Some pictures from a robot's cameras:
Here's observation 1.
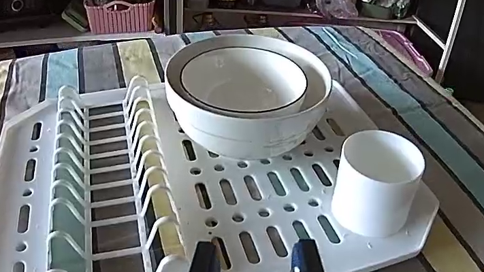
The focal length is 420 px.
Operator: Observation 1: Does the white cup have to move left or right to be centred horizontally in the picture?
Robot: Left.
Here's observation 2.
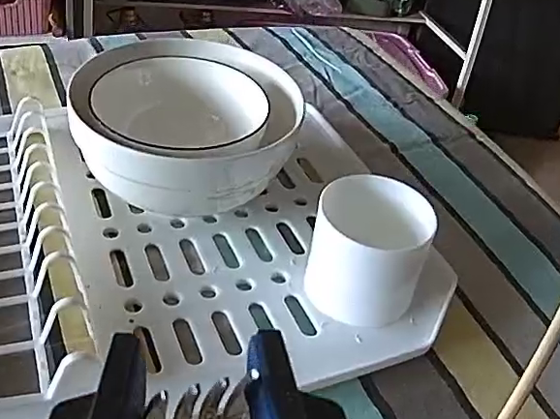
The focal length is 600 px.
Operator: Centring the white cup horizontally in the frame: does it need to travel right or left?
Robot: Left.
